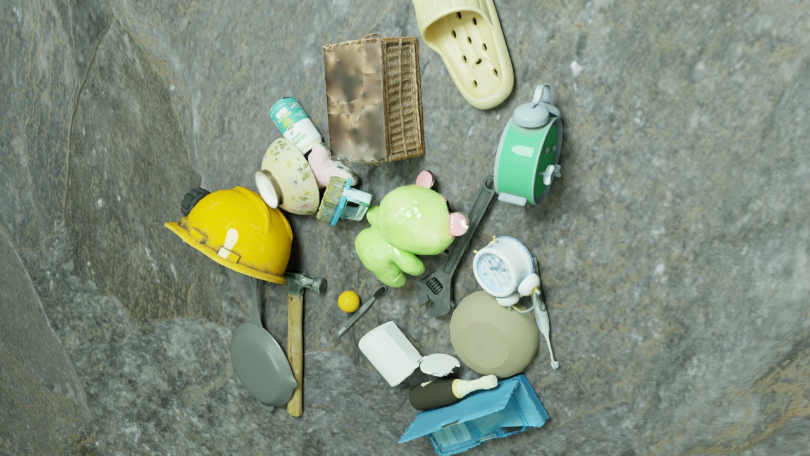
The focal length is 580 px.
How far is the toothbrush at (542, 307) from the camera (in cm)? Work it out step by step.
Edges: (533, 257), (557, 369)
Physical size across the line of sight ≈ 18.0 cm
Size in pixels = √((557 − 533)² + (369 − 257)²) = 115 px
Distance from the camera = focal length × physical size / size in pixels = 580 × 18.0 / 115 = 90.8 cm
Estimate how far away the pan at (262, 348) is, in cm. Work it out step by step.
Edges: (250, 278), (293, 390)
Physical size across the line of sight ≈ 25.0 cm
Size in pixels = √((293 − 250)² + (390 − 278)²) = 120 px
Distance from the camera = focal length × physical size / size in pixels = 580 × 25.0 / 120 = 120.8 cm
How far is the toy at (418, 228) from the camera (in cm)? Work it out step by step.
Edges: (364, 266), (447, 199)
Physical size across the line of sight ≈ 17.2 cm
Size in pixels = √((447 − 364)² + (266 − 199)²) = 107 px
Distance from the camera = focal length × physical size / size in pixels = 580 × 17.2 / 107 = 93.2 cm
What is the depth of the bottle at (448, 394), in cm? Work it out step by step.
Edges: (409, 400), (497, 381)
Physical size across the line of sight ≈ 15.6 cm
Size in pixels = √((497 − 409)² + (400 − 381)²) = 90 px
Distance from the camera = focal length × physical size / size in pixels = 580 × 15.6 / 90 = 100.5 cm
